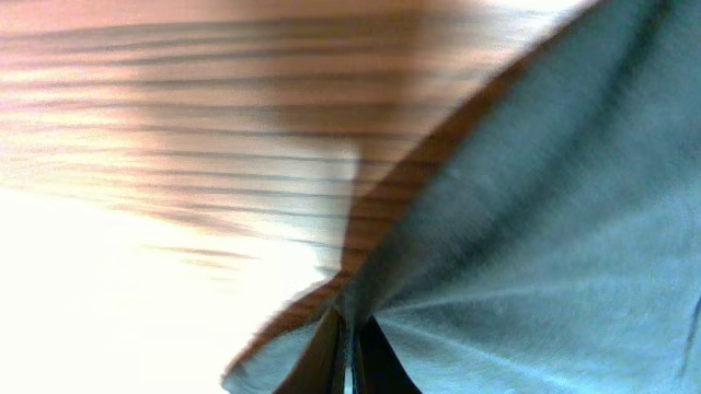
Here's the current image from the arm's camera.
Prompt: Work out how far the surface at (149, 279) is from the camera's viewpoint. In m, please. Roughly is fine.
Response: Approximately 0.11 meters

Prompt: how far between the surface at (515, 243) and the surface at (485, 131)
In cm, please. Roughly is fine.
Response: Approximately 3 centimeters

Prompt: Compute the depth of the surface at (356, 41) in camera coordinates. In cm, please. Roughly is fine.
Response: Approximately 6 centimeters

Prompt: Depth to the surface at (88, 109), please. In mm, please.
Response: Approximately 78 millimeters

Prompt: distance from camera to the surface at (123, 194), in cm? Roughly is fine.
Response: Approximately 9 centimeters

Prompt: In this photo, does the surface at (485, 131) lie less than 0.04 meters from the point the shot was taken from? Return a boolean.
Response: False

